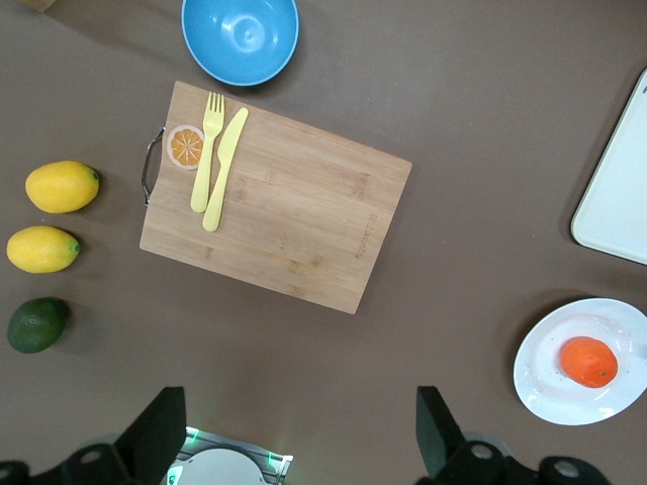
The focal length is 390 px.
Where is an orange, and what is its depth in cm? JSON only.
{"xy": [587, 362], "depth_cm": 57.9}
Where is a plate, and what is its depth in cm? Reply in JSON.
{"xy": [537, 377], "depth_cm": 63.2}
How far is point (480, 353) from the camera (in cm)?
62.4
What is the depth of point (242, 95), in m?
0.515
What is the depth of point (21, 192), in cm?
54.1
